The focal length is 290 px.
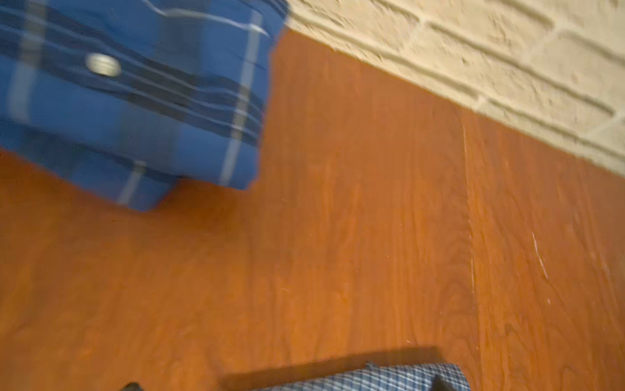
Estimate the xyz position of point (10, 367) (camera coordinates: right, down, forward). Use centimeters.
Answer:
(-19.6, 10.3, 16.2)

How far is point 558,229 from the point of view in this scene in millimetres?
415

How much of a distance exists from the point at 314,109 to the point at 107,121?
222 mm

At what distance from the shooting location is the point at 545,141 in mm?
489

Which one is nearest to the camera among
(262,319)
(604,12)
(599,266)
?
(262,319)

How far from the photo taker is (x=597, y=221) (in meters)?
0.452

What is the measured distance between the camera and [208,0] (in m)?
0.216

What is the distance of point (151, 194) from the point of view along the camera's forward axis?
0.219m

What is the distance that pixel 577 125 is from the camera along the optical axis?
0.465m

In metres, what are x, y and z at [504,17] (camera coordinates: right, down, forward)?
(0.209, -0.181, 0.361)

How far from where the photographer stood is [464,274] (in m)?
0.326

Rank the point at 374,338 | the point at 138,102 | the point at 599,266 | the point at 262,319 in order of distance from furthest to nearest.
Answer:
the point at 599,266 > the point at 374,338 > the point at 262,319 > the point at 138,102

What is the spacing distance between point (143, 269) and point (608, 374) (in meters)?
0.500

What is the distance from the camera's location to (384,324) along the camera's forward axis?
0.268 metres

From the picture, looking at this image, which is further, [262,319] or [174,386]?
[262,319]

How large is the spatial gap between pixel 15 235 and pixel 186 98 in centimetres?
15.9

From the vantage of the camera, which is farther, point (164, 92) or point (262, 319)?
point (262, 319)

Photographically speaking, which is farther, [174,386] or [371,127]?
[371,127]

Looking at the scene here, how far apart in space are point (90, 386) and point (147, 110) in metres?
0.176

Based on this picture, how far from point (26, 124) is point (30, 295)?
0.362ft

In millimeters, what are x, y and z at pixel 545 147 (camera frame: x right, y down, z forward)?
(352, -66, 485)

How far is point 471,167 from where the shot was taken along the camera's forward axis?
405 millimetres

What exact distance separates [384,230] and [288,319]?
5.39 inches
